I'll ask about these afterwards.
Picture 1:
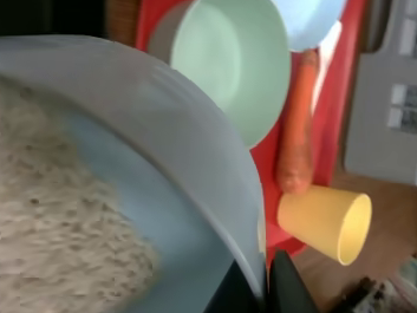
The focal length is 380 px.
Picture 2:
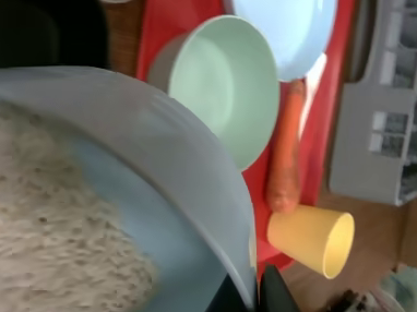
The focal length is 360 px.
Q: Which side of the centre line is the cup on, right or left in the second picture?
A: right
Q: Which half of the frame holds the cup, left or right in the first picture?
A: right
